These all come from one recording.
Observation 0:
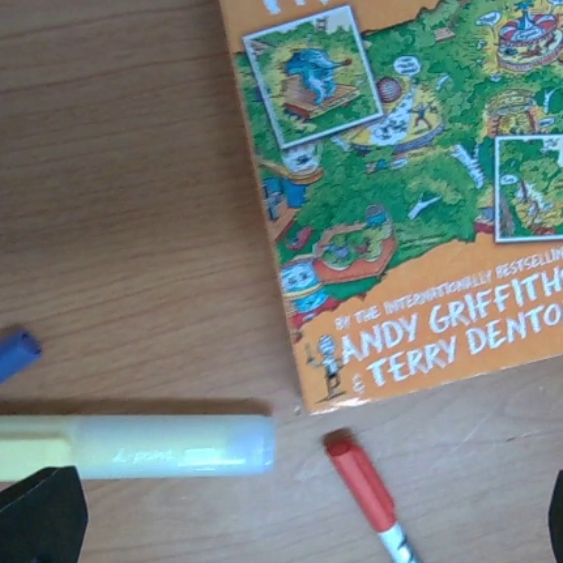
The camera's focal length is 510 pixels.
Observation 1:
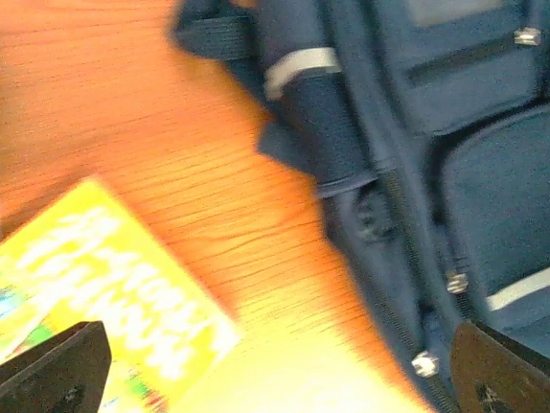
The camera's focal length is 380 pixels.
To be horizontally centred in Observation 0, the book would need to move left.
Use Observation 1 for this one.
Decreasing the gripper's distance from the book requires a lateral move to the left.
